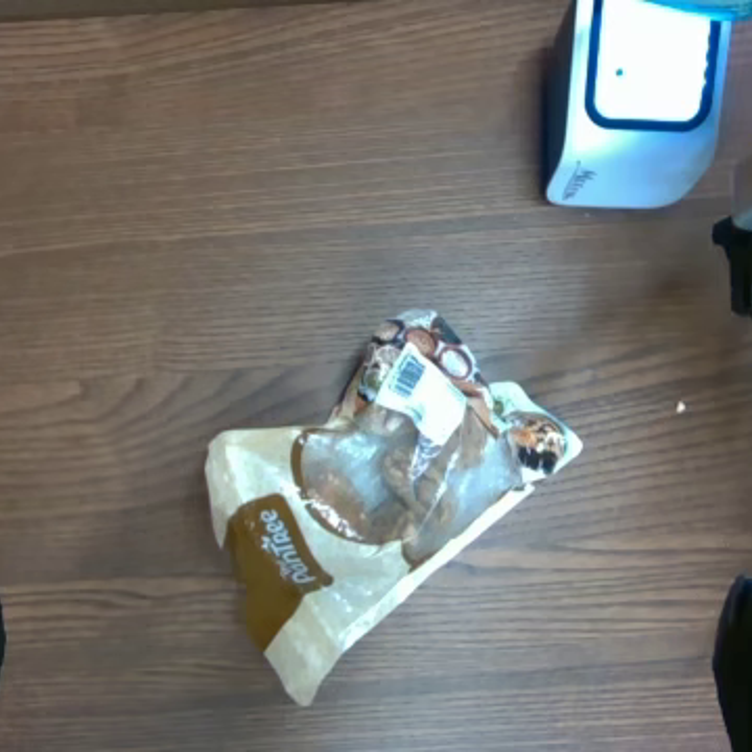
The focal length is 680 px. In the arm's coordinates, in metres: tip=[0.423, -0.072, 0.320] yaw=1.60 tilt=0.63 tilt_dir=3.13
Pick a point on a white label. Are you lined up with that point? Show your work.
White label: pixel (418, 393)
Going straight down, the gripper lands at: (331, 527)
Offset right in the image: about 0.047 m
Offset up in the image: about 0.074 m
Image right, in the arm's axes = (cos(yaw), sin(yaw)) = (cos(1.60), sin(1.60)) = (-0.029, 1.000)
Image up, in the arm's axes = (-sin(yaw), cos(yaw)) = (-1.000, -0.029)
Move = offset right * image right + offset up * image up = 0.047 * (-0.029, 1.000) + 0.074 * (-1.000, -0.029) = (-0.075, 0.045) m
Goal = tip + move = (0.423, -0.072) + (-0.075, 0.045) = (0.348, -0.027) m
Length of the move = sqrt((-0.075)^2 + 0.045^2) = 0.087 m
Lined up (within 0.02 m)? 0.087 >= 0.02, so no
